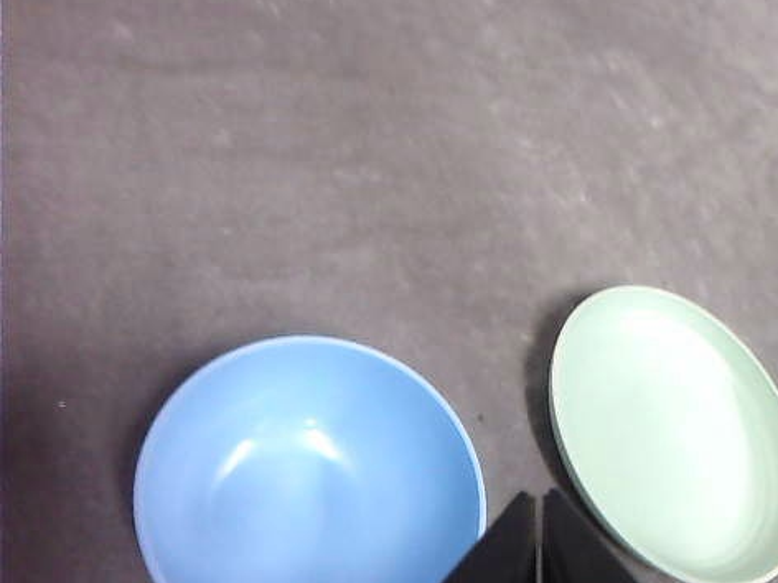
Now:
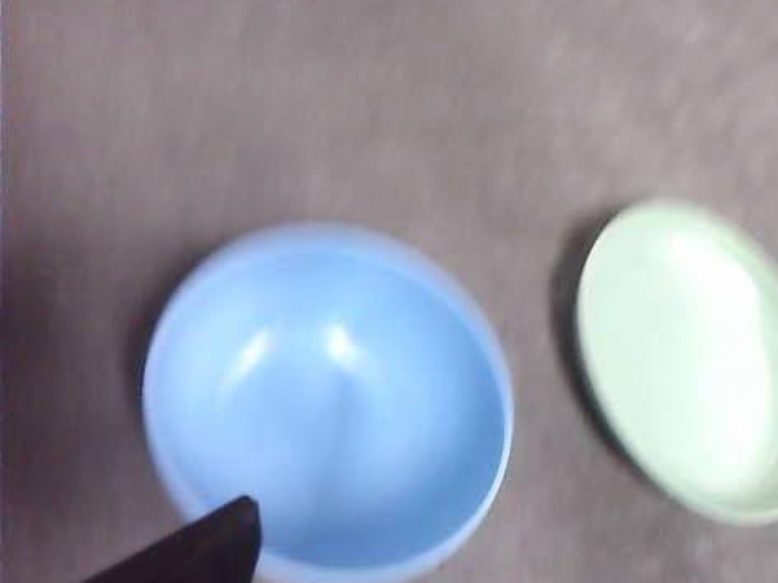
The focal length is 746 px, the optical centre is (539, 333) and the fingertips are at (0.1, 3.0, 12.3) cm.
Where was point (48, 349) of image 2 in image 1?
[48, 467]
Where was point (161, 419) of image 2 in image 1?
[150, 527]
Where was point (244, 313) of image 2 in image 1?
[230, 418]
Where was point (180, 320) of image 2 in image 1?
[167, 429]
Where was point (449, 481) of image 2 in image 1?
[427, 571]
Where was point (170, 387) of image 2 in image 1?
[159, 495]
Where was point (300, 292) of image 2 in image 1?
[283, 394]
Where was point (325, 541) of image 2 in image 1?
out of view
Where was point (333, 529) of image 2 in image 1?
out of view
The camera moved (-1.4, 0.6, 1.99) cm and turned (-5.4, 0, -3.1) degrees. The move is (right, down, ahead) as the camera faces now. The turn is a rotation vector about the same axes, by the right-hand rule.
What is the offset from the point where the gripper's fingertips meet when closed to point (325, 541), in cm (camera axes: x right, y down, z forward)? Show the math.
Same point in image 1: out of view, so can't triangulate
Depth: about 28.0 cm
Right of the camera = (x - centre x) * depth / focal length = (325 - 539) * 28.0 / 746 = -8.0 cm
Down from the camera = (y - centre y) * depth / focal length = (541 - 333) * 28.0 / 746 = 7.8 cm
Offset = (right, down, depth) - fingertips = (-8.0, 7.8, 28.0) - (0.1, 3.0, 12.3) = (-8.1, 4.8, 15.7) cm
Between the fingers? no
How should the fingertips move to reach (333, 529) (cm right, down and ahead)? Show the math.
Same point in image 1: out of view, so can't triangulate
Depth: about 28.8 cm
Right of the camera = (x - centre x) * depth / focal length = (333 - 539) * 28.8 / 746 = -8.0 cm
Down from the camera = (y - centre y) * depth / focal length = (529 - 333) * 28.8 / 746 = 7.6 cm
Offset = (right, down, depth) - fingertips = (-8.0, 7.6, 28.8) - (0.1, 3.0, 12.3) = (-8.1, 4.6, 16.5) cm
Between the fingers? no
